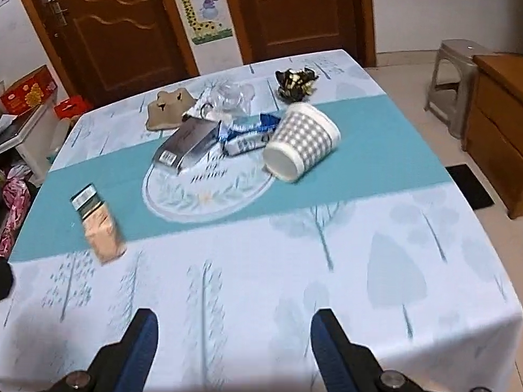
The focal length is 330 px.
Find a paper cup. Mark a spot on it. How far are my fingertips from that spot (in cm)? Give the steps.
Where the fingertips would meet: at (236, 318), depth: about 12.9 cm
Paper cup: at (305, 137), depth: about 36.7 cm
Ahead = object depth - fingertip depth = 36.7 - 12.9 = 23.8 cm
Right of the fingertips: about 8.3 cm
Down from the fingertips: about -14.3 cm
Total distance = sqrt(ahead^2 + right^2 + down^2) = sqrt(23.8^2 + 8.3^2 + (-14.3)^2) = 29.0 cm
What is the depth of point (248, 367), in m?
0.264
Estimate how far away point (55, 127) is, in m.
1.880
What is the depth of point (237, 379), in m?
0.259
